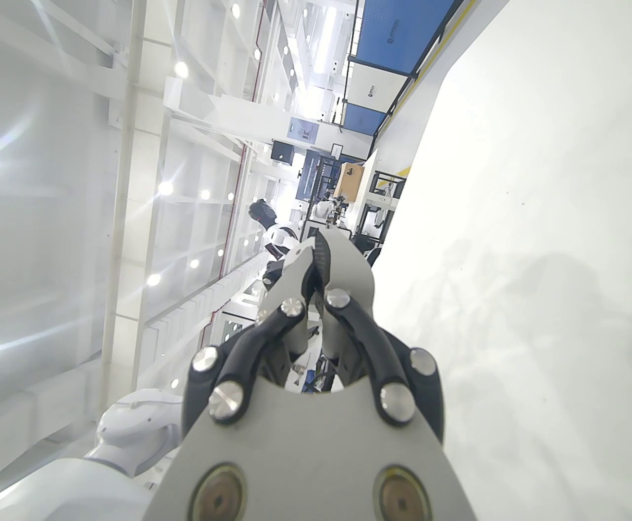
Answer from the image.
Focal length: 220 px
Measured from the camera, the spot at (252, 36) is 392 cm away.
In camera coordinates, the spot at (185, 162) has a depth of 359 cm.
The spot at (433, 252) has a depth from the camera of 34 cm.
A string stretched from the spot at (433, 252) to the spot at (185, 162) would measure 433 cm.
